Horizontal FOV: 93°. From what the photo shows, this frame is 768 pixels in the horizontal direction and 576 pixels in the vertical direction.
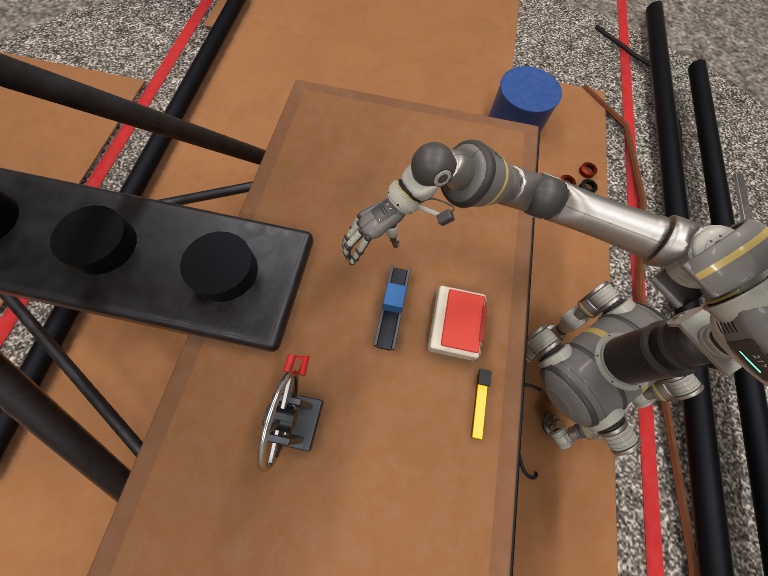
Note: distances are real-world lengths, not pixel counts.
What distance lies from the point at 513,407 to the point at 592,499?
3.464 feet

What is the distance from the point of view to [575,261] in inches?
78.86

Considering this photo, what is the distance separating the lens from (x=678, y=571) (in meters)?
1.516

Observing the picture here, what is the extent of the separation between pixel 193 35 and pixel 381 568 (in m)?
3.257

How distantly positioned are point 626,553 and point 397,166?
1.841 metres

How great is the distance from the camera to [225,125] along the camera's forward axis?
2239 millimetres

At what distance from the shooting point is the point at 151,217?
1042mm

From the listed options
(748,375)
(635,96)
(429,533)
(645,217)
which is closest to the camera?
(645,217)

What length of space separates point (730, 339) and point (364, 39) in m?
2.774

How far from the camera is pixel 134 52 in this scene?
2467 mm

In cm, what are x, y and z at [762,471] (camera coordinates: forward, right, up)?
(148.7, 155.2, -75.3)

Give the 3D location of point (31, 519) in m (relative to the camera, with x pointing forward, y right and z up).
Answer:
(1.457, -1.417, -0.930)

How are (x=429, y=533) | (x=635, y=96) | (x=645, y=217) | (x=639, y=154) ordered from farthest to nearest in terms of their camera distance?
(x=635, y=96) → (x=639, y=154) → (x=429, y=533) → (x=645, y=217)

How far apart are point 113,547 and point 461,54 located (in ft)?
10.061

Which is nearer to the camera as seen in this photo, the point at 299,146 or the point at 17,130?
the point at 299,146

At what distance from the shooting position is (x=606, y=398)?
3.933 ft

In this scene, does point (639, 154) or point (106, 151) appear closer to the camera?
point (106, 151)

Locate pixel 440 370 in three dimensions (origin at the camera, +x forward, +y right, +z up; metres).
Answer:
(0.957, 0.149, -0.218)

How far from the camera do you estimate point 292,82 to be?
2397 mm

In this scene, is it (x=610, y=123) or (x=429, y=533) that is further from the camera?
(x=610, y=123)

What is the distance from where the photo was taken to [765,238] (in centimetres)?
62.6

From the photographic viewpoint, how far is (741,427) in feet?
5.717

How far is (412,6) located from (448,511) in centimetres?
325.8
